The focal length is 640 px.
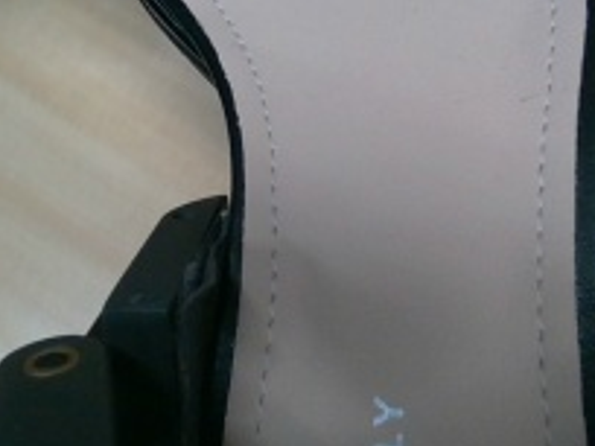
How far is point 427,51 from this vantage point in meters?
0.079

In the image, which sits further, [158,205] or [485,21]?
[158,205]

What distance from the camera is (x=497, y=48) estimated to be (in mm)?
78

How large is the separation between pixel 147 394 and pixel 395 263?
0.032 metres

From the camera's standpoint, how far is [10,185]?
18.9cm

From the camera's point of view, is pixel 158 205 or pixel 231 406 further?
pixel 158 205

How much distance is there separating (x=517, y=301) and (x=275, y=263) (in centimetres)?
2.9

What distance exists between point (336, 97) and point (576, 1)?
0.032 meters

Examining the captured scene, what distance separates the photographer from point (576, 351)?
0.234 ft

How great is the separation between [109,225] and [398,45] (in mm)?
123

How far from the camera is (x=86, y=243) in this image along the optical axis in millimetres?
182

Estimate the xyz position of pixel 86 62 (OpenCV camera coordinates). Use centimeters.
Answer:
(-6.1, -4.7, 18.5)

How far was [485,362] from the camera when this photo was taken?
72 mm

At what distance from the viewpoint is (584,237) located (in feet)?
0.242

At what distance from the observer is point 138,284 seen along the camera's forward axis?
74mm

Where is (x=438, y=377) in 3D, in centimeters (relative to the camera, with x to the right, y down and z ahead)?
(1.6, 1.8, 7.3)

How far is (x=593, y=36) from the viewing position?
77 mm

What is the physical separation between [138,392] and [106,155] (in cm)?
12.2

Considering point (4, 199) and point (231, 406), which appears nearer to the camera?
point (231, 406)

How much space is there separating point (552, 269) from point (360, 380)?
0.026 m

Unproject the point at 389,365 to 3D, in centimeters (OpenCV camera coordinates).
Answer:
(1.1, 1.7, 7.4)
